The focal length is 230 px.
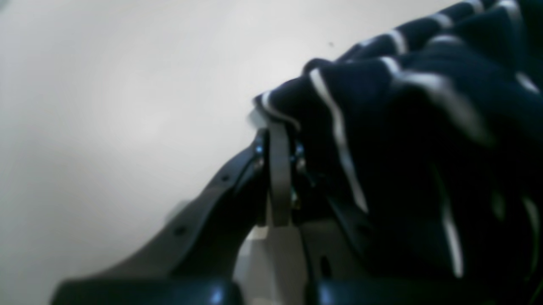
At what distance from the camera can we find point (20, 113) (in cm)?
10.8

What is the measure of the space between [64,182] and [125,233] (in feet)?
0.13

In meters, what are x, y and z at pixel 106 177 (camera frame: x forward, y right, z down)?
(0.113, -0.084, 0.011)

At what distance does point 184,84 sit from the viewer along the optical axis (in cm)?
11.4

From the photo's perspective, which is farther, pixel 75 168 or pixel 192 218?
pixel 75 168

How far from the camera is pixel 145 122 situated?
11.3cm

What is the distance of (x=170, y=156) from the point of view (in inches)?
4.50

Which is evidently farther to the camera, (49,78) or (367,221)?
(49,78)

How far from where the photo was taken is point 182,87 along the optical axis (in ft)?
0.38

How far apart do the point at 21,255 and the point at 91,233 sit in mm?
36

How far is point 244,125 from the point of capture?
116mm

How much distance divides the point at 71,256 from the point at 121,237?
0.090 feet

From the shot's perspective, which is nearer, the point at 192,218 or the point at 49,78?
the point at 192,218

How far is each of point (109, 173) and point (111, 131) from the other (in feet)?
0.07

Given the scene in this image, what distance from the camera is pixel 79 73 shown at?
0.11 m

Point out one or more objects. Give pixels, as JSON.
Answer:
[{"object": "t-shirt", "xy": [424, 140]}]

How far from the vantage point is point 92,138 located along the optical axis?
0.11m

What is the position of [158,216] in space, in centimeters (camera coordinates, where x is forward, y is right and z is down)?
(11.4, -5.8, 3.0)
